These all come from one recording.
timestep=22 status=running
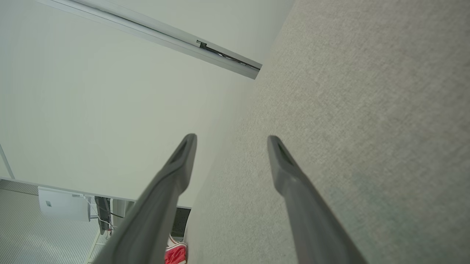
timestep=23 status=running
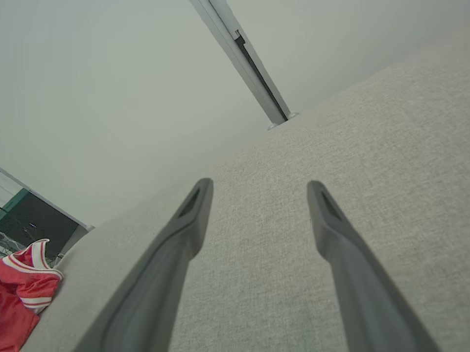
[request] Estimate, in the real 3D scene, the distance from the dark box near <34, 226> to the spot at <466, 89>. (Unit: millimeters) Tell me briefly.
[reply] Somewhere around 2470 mm.
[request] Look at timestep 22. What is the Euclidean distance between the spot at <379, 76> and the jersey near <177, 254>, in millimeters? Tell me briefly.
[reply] Looks like 596 mm.
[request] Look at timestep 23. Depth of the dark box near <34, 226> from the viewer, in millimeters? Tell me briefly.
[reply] 1909 mm, roughly.
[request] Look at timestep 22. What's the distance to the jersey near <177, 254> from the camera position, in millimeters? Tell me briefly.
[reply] Somewhere near 491 mm.
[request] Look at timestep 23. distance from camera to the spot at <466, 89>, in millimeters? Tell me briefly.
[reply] Around 201 mm.
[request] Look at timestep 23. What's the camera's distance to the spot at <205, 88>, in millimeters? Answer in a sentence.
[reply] Its depth is about 674 mm.
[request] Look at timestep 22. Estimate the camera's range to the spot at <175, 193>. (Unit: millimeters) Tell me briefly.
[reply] Estimated at 76 mm.
